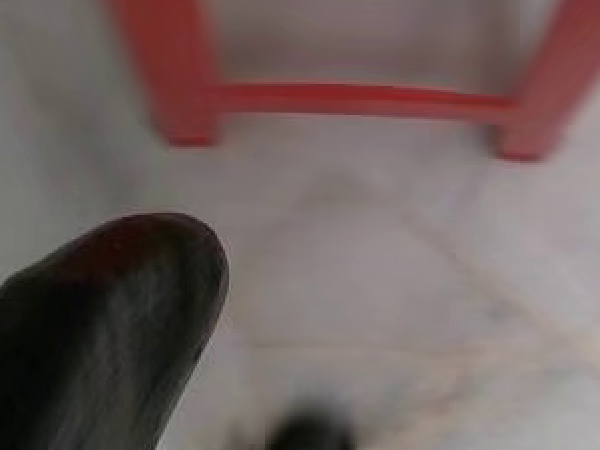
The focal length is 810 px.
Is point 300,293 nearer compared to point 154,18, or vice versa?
point 154,18

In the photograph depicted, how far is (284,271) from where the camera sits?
25.57 inches

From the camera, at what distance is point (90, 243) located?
8.6cm

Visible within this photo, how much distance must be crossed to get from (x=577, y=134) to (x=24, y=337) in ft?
2.108

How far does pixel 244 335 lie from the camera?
64.6 centimetres

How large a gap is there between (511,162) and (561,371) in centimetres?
17.8

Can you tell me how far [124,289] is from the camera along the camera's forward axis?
3.06 inches

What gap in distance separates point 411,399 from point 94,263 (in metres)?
0.586

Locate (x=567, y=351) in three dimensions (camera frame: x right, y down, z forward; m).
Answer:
(0.219, 0.105, 0.637)

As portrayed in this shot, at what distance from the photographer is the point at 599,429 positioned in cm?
63.1

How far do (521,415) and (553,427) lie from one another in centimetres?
2.8

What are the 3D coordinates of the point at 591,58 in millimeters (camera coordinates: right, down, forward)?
(169, -97, 447)

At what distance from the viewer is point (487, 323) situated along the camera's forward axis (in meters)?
0.641

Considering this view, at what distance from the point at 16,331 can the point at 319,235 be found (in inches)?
22.96

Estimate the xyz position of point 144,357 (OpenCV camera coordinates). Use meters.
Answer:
(-0.016, 0.013, 0.083)

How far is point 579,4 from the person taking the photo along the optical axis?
0.382m

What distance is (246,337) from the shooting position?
64.6 cm

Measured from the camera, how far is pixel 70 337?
0.069m

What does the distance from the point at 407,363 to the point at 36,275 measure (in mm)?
582
